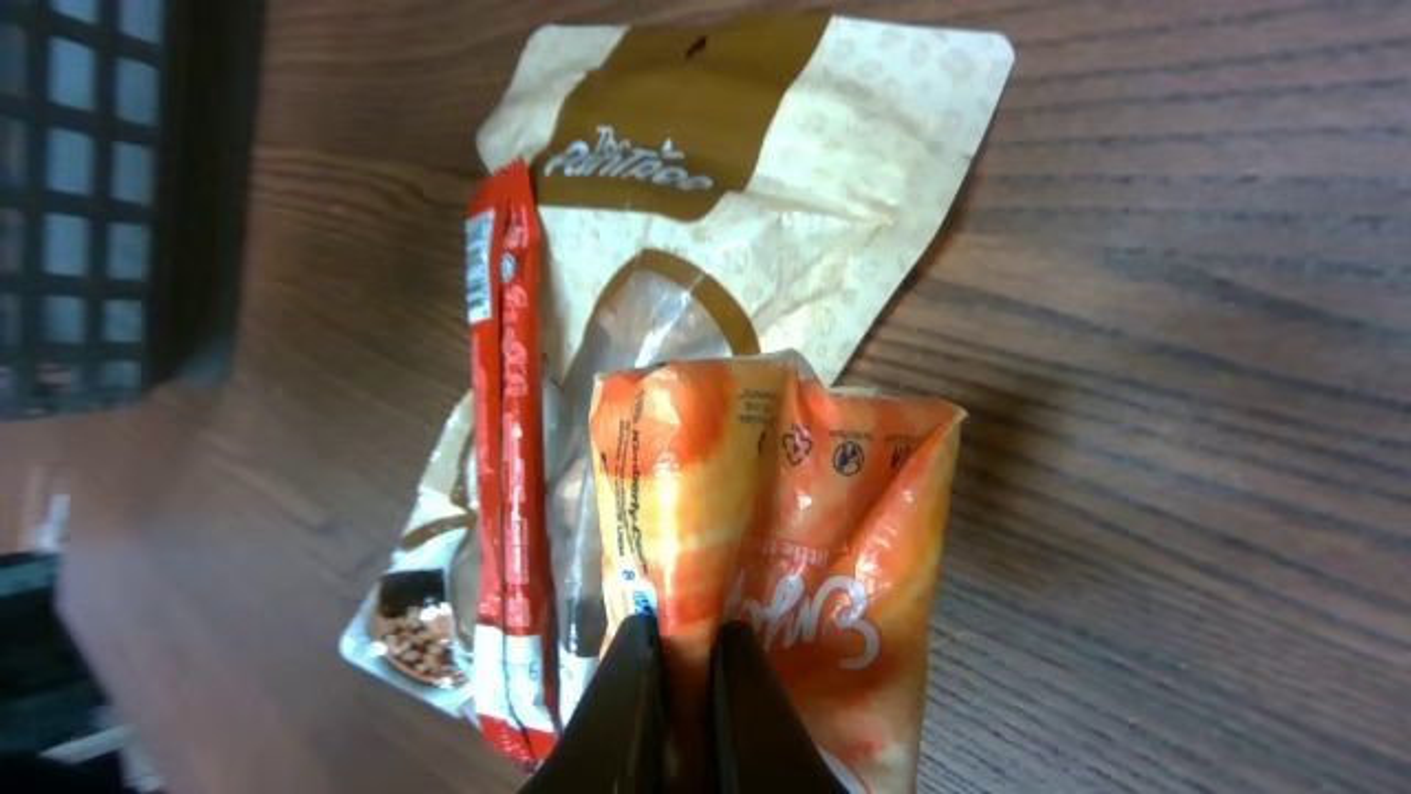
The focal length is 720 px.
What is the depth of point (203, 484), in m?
0.422
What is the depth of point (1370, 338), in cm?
11.6
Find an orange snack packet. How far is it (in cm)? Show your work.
Pixel: (777, 477)
Edges: (605, 561), (937, 581)
Apparent size = sqrt((937 - 605)**2 + (581 - 561)**2) = 333 px
Actual size ~ 4.8 cm
Depth = focal length * actual size / apparent size = 720 * 4.8 / 333 = 10.4 cm
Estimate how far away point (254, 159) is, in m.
0.370
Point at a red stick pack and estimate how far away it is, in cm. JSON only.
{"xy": [516, 695], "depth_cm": 17.9}
